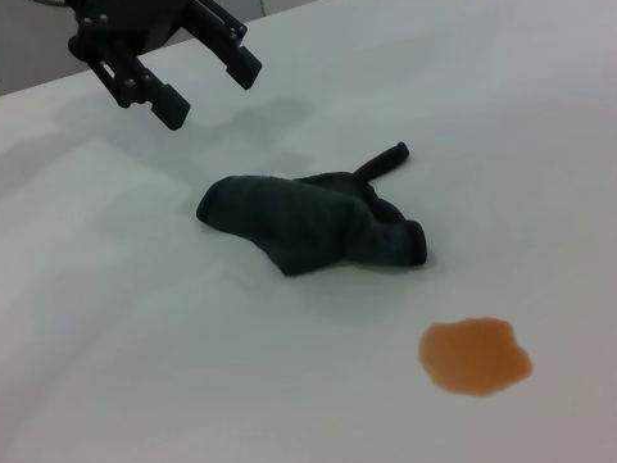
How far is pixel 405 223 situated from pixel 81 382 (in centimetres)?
18.3

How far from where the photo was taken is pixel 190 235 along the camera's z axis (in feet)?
1.553

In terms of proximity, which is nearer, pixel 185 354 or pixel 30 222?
pixel 185 354

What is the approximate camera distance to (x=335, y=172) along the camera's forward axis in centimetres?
48.2

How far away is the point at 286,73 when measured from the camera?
0.660 m

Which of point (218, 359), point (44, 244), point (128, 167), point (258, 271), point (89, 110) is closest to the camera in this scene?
point (218, 359)

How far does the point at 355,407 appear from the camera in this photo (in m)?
0.338

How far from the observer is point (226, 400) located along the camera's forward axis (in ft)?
1.156

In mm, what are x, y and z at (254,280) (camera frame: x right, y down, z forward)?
(-30, 27, 425)

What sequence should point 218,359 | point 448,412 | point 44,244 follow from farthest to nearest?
point 44,244 > point 218,359 > point 448,412

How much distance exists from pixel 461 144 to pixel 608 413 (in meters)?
0.237

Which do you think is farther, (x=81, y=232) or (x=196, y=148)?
(x=196, y=148)

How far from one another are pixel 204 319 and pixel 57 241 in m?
0.144

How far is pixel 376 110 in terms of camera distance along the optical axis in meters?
0.573

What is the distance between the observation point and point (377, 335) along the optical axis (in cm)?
37.3

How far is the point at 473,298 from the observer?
38.6 centimetres

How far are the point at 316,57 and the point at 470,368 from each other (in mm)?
400

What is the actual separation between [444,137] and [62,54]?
65.37 inches

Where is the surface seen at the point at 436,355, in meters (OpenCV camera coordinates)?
(0.058, 0.057, 0.357)

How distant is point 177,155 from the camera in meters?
0.566

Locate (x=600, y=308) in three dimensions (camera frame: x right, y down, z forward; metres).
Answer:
(0.135, 0.036, 0.367)

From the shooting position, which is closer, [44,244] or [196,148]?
[44,244]

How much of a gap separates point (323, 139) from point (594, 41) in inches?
9.13
